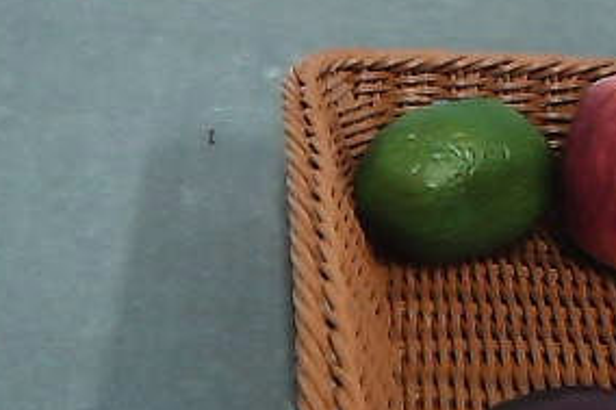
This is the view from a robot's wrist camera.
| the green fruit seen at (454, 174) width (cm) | 7.1 |
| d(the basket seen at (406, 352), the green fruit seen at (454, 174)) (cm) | 6.3 |
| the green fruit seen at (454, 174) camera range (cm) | 33.6 |
